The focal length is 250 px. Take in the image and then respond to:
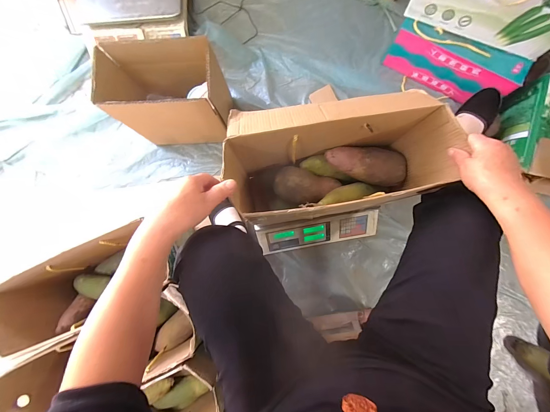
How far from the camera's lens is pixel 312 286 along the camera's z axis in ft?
2.424

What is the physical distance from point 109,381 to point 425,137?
0.586 meters

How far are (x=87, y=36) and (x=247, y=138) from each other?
0.811 metres

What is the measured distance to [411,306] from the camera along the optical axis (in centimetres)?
39.8

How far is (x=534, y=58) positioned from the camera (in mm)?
633

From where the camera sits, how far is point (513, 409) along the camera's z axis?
0.666 meters

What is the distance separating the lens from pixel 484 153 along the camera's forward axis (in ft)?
1.179

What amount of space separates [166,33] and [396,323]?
0.989 meters

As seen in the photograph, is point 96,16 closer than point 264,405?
No

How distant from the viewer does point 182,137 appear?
73.7 centimetres

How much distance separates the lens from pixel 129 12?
0.775m

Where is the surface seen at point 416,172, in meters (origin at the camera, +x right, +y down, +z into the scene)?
(0.298, -0.070, 0.530)

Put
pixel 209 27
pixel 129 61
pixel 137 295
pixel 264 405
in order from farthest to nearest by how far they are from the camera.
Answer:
pixel 209 27 → pixel 129 61 → pixel 264 405 → pixel 137 295

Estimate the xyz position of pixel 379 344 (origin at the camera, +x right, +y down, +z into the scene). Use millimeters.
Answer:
(172, 227, 413)

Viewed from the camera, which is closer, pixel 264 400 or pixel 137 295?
pixel 137 295

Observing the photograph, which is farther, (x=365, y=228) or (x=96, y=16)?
(x=96, y=16)

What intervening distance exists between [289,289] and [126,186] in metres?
0.608

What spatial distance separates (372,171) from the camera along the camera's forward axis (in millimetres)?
532

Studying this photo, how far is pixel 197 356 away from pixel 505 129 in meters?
0.967

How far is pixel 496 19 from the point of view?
0.593m

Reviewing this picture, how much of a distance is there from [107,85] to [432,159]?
28.90 inches

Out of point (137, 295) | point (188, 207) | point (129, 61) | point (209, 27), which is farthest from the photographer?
point (209, 27)

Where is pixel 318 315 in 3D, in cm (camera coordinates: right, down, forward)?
(12.4, 31.5, 72.2)
